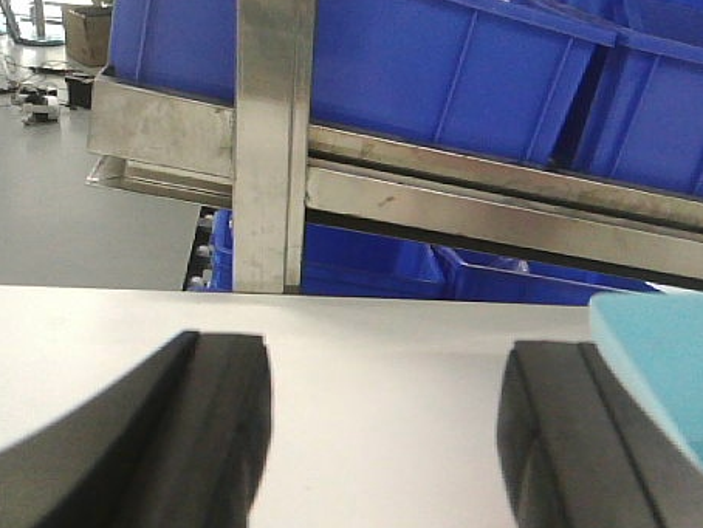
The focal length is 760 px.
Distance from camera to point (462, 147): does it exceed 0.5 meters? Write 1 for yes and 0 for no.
1
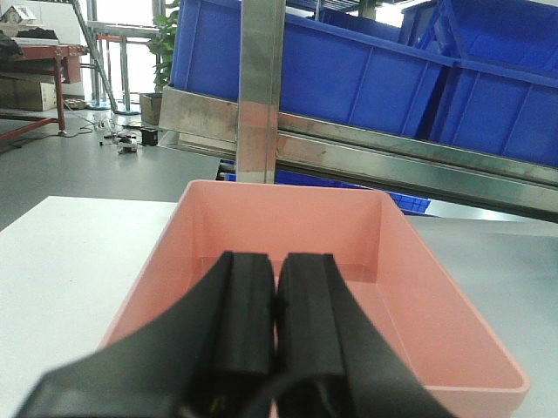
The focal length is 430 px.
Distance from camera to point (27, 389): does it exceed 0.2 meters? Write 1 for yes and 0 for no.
1
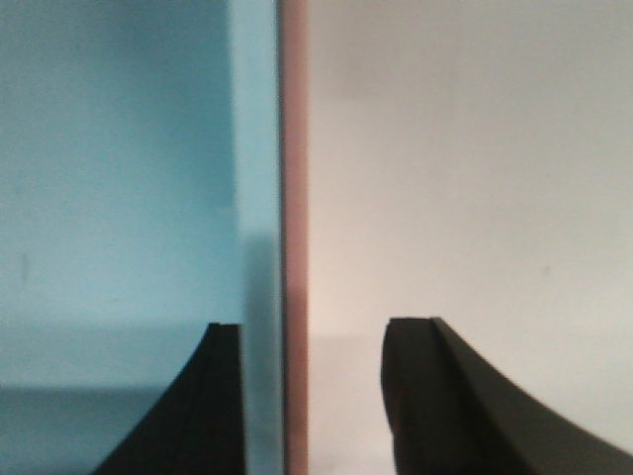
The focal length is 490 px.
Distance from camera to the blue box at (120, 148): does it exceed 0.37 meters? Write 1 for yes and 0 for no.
0
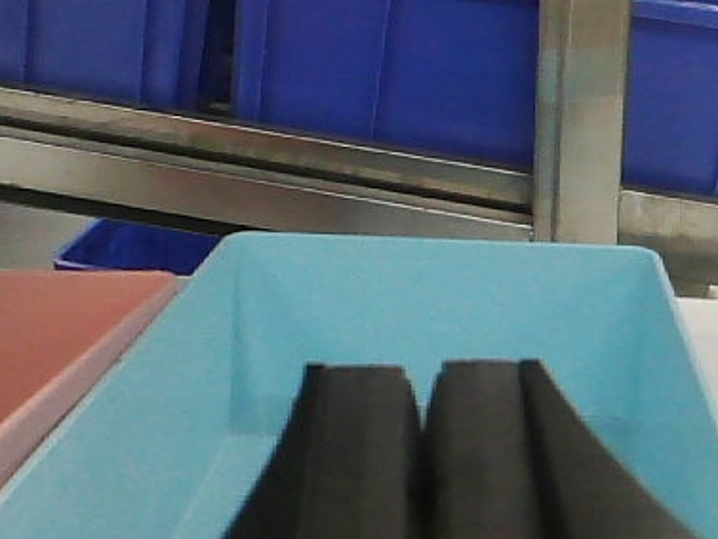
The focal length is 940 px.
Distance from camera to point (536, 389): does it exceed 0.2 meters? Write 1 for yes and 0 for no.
0
